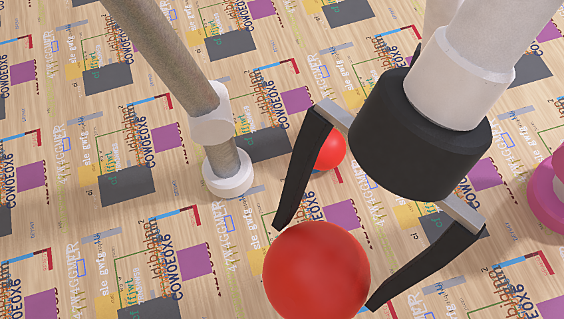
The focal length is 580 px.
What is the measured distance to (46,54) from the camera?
0.966 metres

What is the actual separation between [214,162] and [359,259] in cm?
36.3

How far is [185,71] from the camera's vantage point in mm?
588

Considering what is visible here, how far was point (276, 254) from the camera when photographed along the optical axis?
0.424m

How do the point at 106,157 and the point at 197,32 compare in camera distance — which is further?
the point at 197,32

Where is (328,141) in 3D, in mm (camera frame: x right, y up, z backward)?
(63, 24, -772)

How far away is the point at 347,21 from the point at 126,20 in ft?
1.697

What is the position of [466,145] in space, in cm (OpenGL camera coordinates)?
(10.1, 0.7, -31.6)

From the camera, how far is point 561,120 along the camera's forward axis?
32.60 inches

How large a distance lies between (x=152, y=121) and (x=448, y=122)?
0.637 meters

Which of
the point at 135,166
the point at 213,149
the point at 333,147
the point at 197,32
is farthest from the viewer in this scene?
the point at 197,32

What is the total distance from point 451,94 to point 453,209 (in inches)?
3.21

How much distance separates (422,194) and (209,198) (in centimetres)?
50.8

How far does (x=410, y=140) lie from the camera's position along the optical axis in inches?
12.37

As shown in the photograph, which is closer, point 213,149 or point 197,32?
point 213,149

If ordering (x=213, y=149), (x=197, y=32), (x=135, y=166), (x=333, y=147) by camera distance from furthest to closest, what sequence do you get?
(x=197, y=32) → (x=135, y=166) → (x=333, y=147) → (x=213, y=149)

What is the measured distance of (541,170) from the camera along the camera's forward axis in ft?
2.468

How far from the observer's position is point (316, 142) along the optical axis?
1.272ft

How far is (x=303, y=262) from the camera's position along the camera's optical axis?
0.408 metres

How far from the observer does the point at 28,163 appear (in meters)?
0.859

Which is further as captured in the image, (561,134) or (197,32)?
(197,32)

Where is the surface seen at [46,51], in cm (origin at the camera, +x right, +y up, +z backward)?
(-39.5, 18.1, -97.0)

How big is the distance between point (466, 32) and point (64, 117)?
74.3 cm
